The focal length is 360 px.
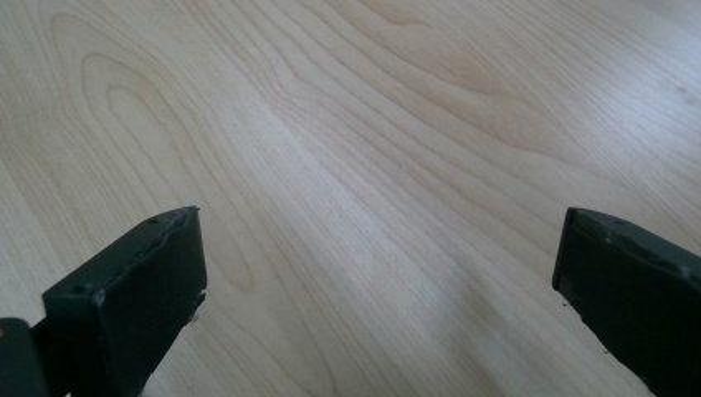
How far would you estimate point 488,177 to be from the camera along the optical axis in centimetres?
13.9

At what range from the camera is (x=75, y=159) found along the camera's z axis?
134mm

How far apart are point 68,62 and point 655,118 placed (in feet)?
0.824

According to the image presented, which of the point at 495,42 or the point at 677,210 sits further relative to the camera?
the point at 495,42

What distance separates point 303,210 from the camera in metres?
0.130

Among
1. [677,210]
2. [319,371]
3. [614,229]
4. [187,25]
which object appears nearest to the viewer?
[614,229]

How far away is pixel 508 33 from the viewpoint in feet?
0.551

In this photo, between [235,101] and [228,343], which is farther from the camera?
[235,101]

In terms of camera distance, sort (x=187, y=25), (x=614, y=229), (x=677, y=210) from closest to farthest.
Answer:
(x=614, y=229) < (x=677, y=210) < (x=187, y=25)

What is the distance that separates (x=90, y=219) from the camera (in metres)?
0.125

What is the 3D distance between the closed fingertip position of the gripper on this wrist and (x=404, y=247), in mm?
21

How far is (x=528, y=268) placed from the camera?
12.6 cm

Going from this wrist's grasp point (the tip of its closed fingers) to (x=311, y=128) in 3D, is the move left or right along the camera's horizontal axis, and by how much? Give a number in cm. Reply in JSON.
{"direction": "left", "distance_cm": 2.4}

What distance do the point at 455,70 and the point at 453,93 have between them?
1.3 cm

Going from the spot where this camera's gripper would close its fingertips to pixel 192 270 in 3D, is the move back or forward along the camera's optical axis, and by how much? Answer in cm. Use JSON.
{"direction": "back", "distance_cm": 3.0}

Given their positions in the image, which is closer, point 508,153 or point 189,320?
point 189,320

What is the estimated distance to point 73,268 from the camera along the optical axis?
118mm

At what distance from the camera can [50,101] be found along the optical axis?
14.3cm

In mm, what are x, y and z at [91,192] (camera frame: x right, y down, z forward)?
(-93, -2, 129)

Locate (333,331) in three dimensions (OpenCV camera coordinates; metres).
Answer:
(-0.005, 0.043, 0.115)

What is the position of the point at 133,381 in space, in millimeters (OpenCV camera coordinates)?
(-38, 32, 63)

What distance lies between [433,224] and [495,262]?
0.97 inches

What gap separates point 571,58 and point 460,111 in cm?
6.4

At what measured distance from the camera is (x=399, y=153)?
0.141 metres

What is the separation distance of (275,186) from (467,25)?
0.119m

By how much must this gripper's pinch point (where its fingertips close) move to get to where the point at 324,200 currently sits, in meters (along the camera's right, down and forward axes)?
(-0.018, -0.006, 0.019)

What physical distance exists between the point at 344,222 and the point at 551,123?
9.7cm
